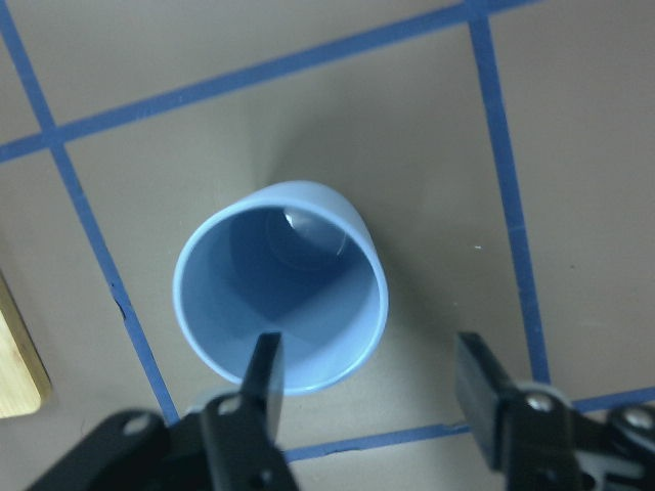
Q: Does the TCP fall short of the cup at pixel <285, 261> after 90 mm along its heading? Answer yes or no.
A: Yes
